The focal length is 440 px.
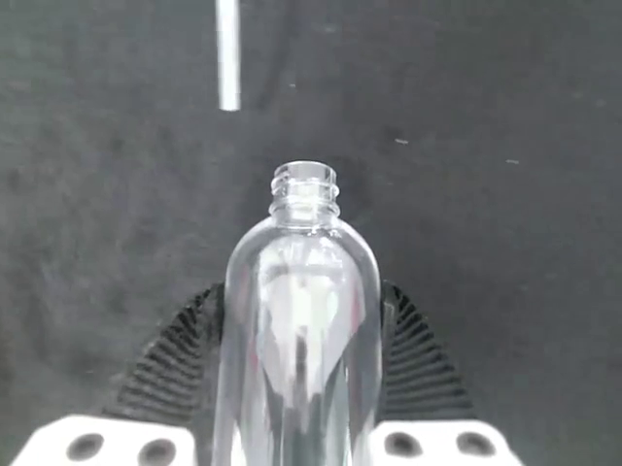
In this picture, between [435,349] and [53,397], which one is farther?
[53,397]

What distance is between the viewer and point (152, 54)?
0.462 feet

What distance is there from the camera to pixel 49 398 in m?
0.168

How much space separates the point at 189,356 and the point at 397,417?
0.046 m

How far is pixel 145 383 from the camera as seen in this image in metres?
0.090

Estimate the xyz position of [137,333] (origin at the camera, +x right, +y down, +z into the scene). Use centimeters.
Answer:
(-6.2, 3.9, 16.3)

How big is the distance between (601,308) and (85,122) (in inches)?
7.33

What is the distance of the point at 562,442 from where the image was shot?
0.546 feet

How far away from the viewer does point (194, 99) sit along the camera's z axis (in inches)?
5.63

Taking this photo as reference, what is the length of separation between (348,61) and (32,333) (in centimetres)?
14.9

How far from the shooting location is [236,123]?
144 mm

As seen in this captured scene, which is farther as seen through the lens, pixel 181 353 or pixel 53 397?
pixel 53 397

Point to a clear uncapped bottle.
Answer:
(296, 320)

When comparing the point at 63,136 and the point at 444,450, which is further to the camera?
the point at 63,136

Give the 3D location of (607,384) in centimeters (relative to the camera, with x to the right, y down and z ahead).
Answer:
(11.0, 5.7, 16.0)

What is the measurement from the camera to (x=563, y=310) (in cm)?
15.3

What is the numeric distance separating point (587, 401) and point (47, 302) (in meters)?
0.202

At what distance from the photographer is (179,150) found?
0.481 ft

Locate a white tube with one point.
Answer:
(227, 57)
